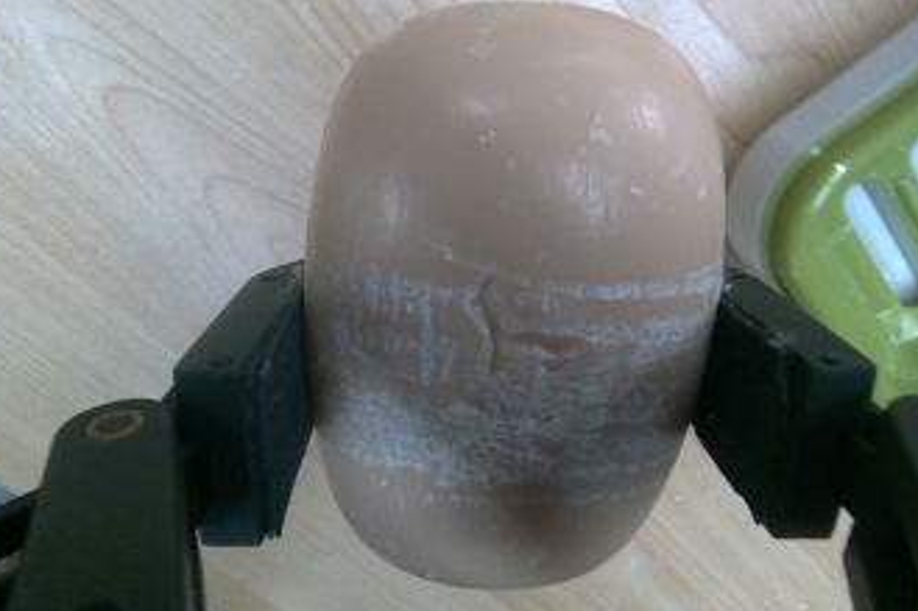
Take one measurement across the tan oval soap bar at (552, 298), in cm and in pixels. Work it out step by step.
Real size ≈ 5.4 cm
Edges: (304, 278), (713, 312)
Size in the image = √((713 − 304)² + (312 − 278)²) = 410 px
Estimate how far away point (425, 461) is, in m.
0.08
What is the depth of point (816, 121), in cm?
12.8
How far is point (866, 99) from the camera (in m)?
0.12
